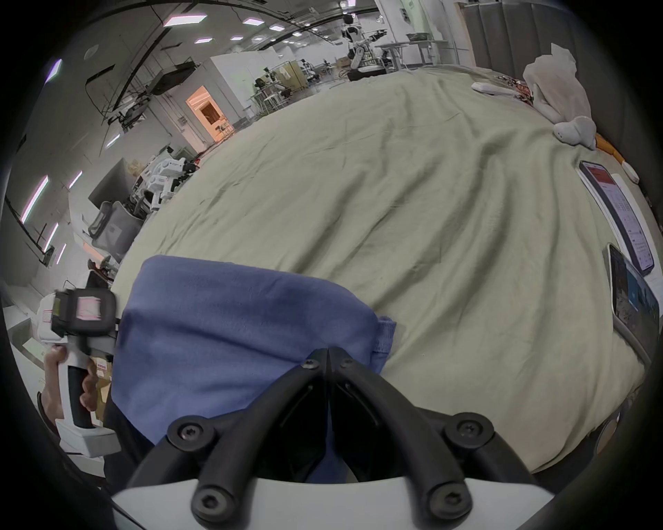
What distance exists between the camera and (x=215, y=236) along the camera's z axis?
23.7cm

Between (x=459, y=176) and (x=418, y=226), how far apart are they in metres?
0.07

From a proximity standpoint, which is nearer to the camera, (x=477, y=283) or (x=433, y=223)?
(x=477, y=283)

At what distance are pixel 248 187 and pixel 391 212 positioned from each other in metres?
0.24

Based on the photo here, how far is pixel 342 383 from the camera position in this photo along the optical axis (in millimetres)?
74

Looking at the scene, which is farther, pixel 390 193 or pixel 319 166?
pixel 319 166

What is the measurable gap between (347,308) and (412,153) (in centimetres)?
17.8

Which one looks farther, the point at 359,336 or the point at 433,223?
the point at 433,223

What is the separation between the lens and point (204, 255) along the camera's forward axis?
22.3 cm

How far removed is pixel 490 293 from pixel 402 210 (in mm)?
89

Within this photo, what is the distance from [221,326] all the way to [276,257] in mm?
74

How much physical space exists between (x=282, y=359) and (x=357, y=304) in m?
0.06

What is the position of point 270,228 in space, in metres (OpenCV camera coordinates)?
(-0.063, -0.038, 0.193)

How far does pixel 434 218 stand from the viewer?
128 millimetres

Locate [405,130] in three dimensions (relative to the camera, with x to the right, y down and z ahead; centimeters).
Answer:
(9.8, -18.0, 21.0)

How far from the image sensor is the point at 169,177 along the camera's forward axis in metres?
0.69

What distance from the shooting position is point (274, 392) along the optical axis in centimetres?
6.3

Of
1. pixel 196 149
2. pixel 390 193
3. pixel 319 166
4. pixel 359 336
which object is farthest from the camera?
pixel 196 149

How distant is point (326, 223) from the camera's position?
16.5cm

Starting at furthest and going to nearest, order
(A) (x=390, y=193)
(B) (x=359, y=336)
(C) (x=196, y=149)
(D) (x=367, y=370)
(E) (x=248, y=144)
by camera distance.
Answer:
(C) (x=196, y=149)
(E) (x=248, y=144)
(A) (x=390, y=193)
(B) (x=359, y=336)
(D) (x=367, y=370)

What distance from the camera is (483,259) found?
100mm

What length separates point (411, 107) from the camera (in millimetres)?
254

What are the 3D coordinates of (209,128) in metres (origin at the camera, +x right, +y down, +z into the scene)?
(-4.348, -4.882, 4.968)
